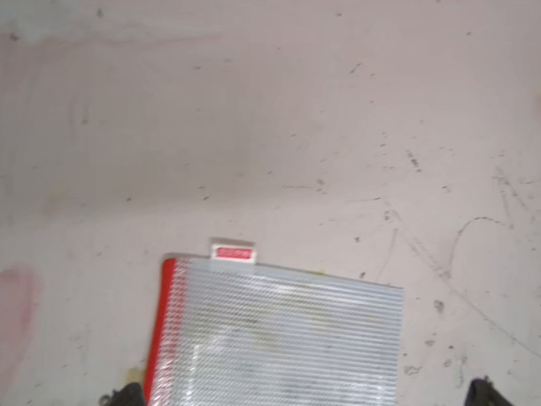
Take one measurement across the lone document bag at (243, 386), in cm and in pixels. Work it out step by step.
Real span ~ 17.6 cm
Edge pixels: (147, 376), (395, 402)
Span in the image = sqrt((395 - 147)**2 + (402 - 376)**2) = 249 px
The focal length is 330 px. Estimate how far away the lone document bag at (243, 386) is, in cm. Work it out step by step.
Depth = focal length * real span / span in the image = 330 * 17.6 / 249 = 23.3 cm
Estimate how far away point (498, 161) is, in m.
0.286
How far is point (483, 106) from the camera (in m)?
0.290
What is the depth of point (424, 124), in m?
0.276
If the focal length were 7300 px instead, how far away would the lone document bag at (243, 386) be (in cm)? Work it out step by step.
Depth = focal length * real span / span in the image = 7300 * 17.6 / 249 = 516.0 cm
